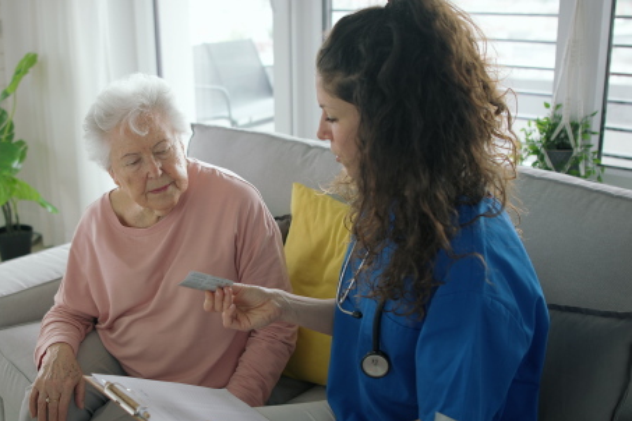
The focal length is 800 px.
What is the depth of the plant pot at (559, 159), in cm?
217.0
